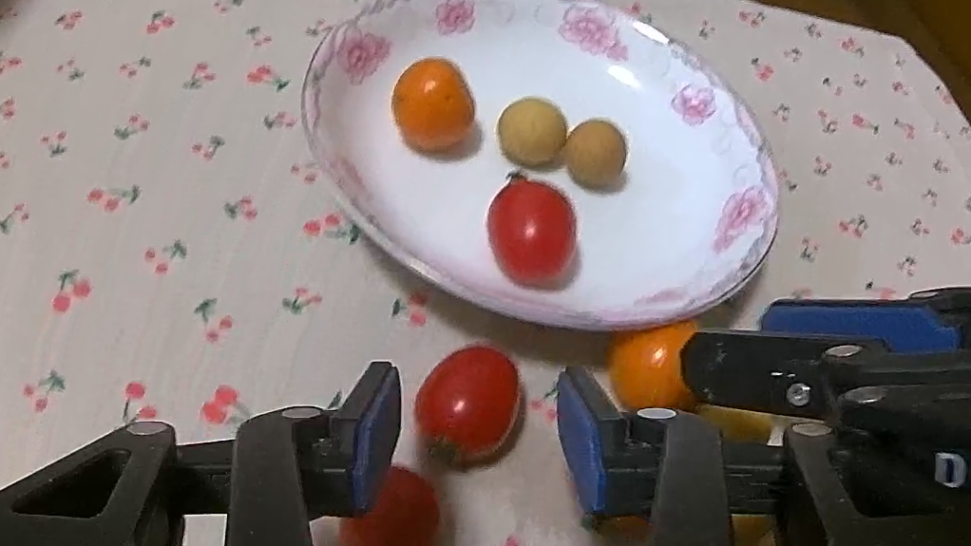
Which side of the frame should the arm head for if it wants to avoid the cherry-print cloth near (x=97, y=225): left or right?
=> Right
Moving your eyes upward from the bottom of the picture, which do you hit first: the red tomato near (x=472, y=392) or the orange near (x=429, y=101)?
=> The red tomato
